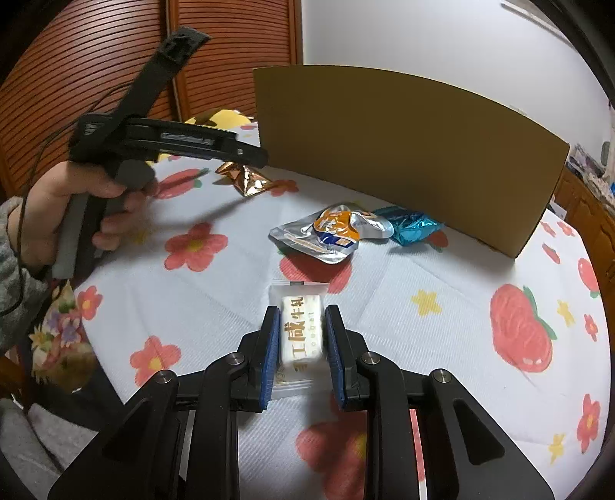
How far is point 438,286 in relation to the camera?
0.461 feet

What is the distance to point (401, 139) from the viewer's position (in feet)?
0.533

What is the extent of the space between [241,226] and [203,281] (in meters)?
0.060

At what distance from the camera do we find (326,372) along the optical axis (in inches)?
3.86

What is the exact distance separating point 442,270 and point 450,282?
12mm

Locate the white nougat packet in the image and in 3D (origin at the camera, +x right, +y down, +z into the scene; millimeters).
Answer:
[301, 332], at (0, 35, 105)

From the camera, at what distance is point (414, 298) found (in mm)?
135

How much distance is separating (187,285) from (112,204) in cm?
9.3

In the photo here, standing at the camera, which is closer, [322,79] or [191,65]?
[322,79]

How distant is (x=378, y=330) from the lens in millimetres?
121

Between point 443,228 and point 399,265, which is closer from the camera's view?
point 399,265

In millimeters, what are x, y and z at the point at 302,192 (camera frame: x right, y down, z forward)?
(1, -60, 224)

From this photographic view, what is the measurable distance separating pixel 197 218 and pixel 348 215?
0.431 ft

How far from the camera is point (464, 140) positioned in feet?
0.427

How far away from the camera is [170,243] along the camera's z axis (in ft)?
0.572

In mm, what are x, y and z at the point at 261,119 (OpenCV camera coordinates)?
(-44, -151, 230)

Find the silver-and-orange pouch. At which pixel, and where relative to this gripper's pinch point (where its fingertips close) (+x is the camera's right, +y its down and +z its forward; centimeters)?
(327, 235), offset (1.6, -5.0, 3.1)

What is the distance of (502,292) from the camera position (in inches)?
5.17

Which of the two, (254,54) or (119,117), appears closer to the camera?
(119,117)
